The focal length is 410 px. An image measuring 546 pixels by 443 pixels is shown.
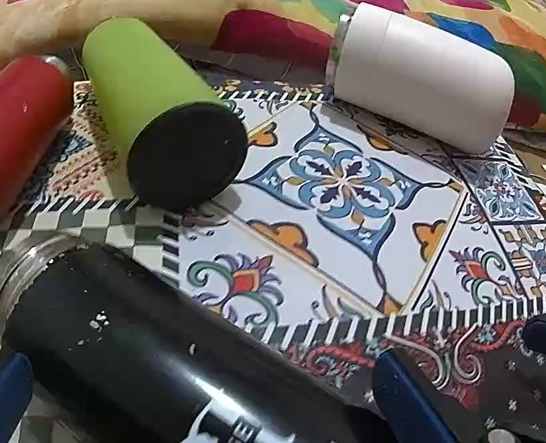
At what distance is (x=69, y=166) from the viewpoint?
23.2 centimetres

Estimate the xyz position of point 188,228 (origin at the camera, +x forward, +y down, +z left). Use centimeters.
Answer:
(21.0, 0.4, 4.4)

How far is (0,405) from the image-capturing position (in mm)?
74

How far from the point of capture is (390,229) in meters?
0.23

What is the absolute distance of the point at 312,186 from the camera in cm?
24.7

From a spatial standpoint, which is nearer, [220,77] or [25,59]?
[25,59]

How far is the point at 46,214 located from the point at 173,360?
15.4 centimetres

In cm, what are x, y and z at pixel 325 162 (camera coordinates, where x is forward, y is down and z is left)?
(26.6, -3.9, -3.5)

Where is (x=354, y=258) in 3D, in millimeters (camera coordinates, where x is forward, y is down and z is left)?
(213, 19, -43)

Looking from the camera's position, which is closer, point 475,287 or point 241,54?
point 475,287

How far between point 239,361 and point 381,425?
1.70 inches

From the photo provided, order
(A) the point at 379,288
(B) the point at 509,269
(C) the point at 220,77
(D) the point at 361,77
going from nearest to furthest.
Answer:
(A) the point at 379,288, (B) the point at 509,269, (D) the point at 361,77, (C) the point at 220,77

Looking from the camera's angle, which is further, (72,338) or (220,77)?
(220,77)

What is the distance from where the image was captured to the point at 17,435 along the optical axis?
0.398 ft

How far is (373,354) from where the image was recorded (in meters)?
0.18

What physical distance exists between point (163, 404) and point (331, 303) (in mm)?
116

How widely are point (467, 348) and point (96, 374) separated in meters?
0.17

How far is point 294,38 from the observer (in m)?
0.50

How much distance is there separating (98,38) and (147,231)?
156 millimetres

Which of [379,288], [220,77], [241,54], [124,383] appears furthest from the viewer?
[241,54]

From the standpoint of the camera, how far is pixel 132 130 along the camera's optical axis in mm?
179

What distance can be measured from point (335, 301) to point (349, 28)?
0.19m

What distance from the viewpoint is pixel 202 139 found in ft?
0.63
